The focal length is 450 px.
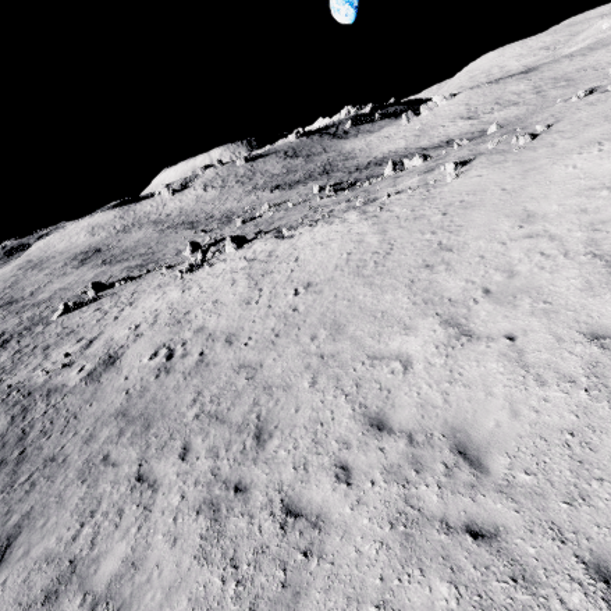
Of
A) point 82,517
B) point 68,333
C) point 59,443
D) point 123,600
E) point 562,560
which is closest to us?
point 562,560

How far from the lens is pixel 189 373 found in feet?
45.0

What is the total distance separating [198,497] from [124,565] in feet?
5.31

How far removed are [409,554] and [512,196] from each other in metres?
11.9

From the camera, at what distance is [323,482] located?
7.58 m

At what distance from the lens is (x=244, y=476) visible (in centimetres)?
844

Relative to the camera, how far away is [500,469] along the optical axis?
21.5 ft

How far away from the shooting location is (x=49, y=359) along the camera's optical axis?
23002mm

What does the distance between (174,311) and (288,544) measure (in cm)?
1651

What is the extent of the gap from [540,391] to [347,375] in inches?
153

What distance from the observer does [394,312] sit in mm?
11745

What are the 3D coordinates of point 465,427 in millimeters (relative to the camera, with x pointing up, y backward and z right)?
(-1957, -7464, 2521)

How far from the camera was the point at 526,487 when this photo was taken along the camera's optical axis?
243 inches

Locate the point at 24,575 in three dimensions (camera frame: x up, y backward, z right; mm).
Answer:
(-5112, -8048, -5335)

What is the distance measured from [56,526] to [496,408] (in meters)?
9.01

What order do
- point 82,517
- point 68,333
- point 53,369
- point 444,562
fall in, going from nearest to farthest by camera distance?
point 444,562 → point 82,517 → point 53,369 → point 68,333

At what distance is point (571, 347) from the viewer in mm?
8018

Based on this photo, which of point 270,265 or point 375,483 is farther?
point 270,265

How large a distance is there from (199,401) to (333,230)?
12.9 m

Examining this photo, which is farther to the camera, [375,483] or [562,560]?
[375,483]

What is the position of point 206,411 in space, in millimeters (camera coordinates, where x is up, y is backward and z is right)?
(-2693, -11204, -2553)

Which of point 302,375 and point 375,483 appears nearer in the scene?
point 375,483

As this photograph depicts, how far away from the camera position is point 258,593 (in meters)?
6.17
